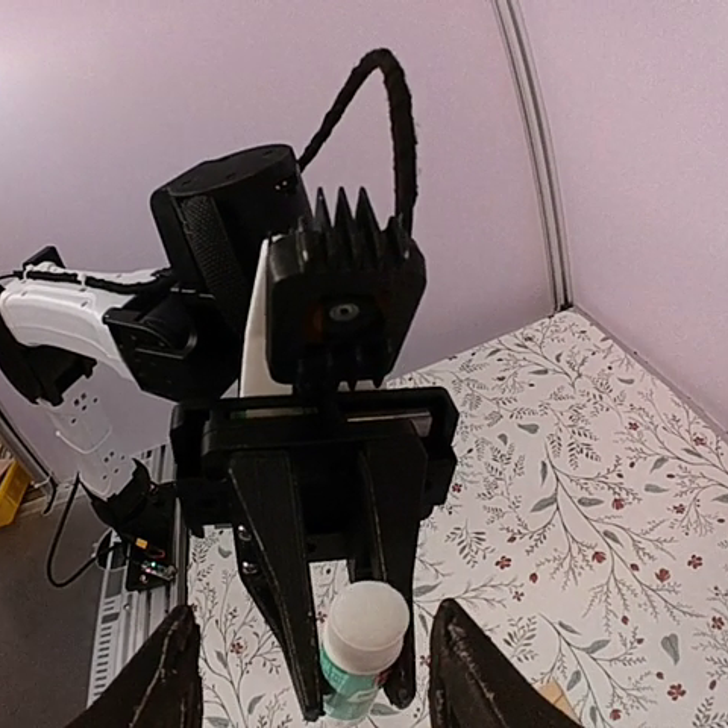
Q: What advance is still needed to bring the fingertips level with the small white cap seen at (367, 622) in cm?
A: 0.6cm
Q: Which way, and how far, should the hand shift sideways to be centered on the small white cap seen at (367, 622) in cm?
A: Right 1.2cm
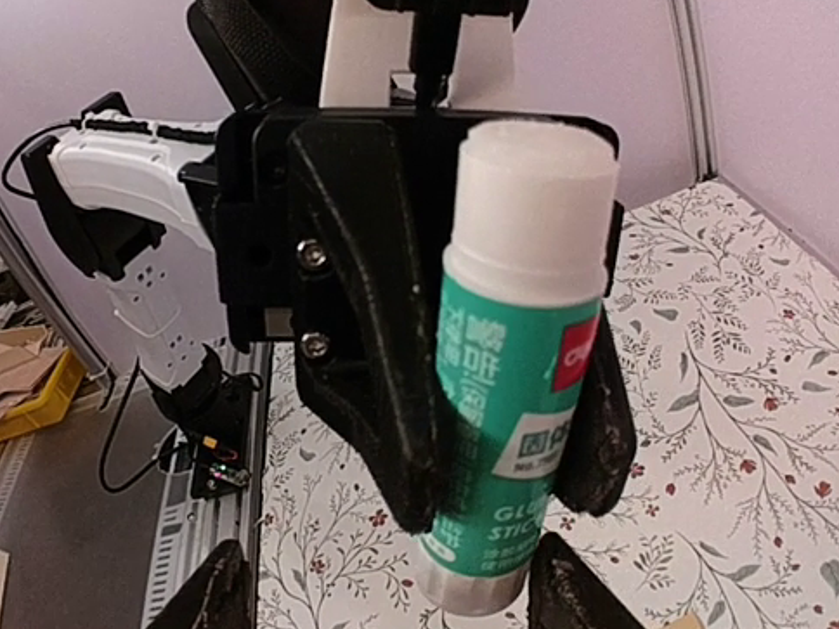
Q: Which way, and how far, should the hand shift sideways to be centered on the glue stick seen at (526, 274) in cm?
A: Right 1.4cm
